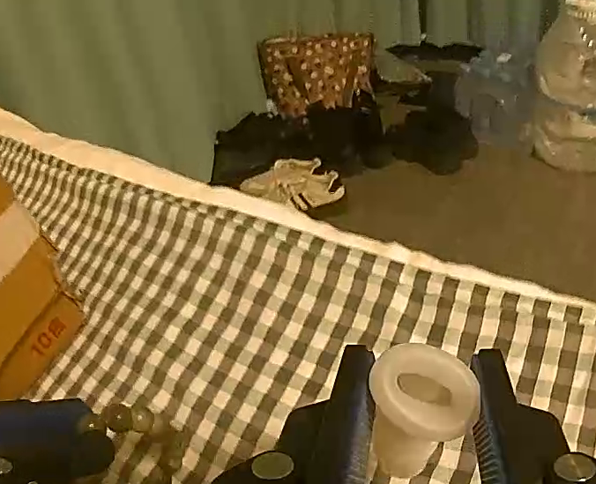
Q1. Depth to the spot at (228, 391), please. Measure in mm. A rough figure will do.
A1. about 313 mm

Q2. Which is farther out, the spot at (463, 452) or the spot at (493, 159)?
A2. the spot at (493, 159)

Q3. depth from camera for the spot at (540, 64)
Measure in mm. A rough figure will do.
A3. about 1229 mm

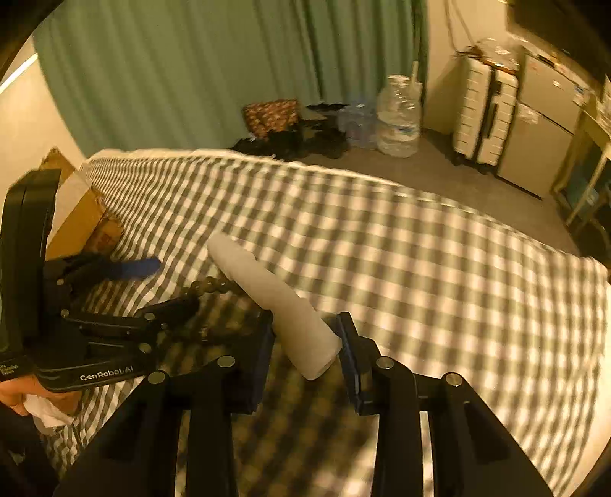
Q4. Depth to the spot at (443, 190), please. Measure in mm. A rough figure will do.
A4. about 991 mm

Q5. Which is farther out, the spot at (268, 257) or the spot at (220, 182)?
A5. the spot at (220, 182)

Q6. depth from camera for the spot at (271, 243)
Measure in mm. A rough figure will do.
A6. about 189 mm

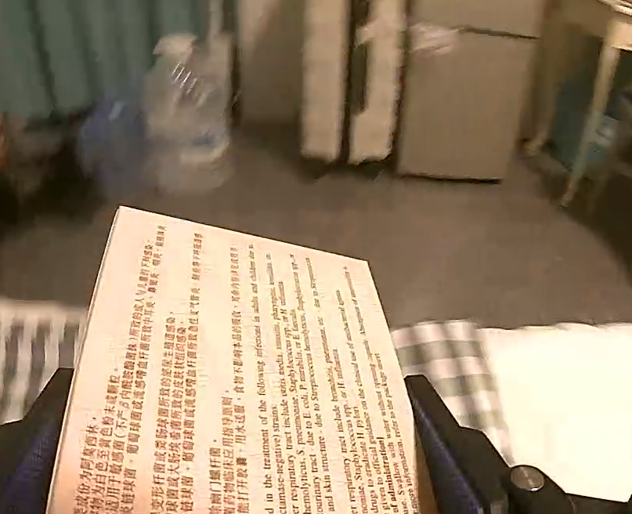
Q7. Depth to the spot at (377, 78), please. Measure in mm. A rough figure will do.
A7. about 1293 mm

Q8. Which is farther out, the spot at (601, 132) or the spot at (421, 390)?
A8. the spot at (601, 132)

Q9. depth from camera for the spot at (467, 148)
Measure in mm. A rough figure will do.
A9. about 1447 mm

